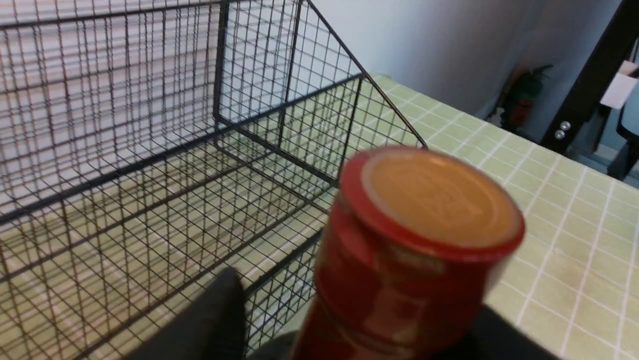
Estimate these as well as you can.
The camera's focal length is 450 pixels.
Q1. Check which of pixel (554, 124) and pixel (345, 298) is farther from the camera.
A1. pixel (554, 124)

Q2. Depth estimate for pixel (515, 227), please. Give it in cm. Number only.
A2. 7.5

Q3. Tell me if pixel (612, 93) is nearer to the camera than 37 cm.
A3. No.

Q4. What's the straight distance from pixel (516, 83) over to pixel (554, 124)? Give it in cm. Number only.
A4. 184.5

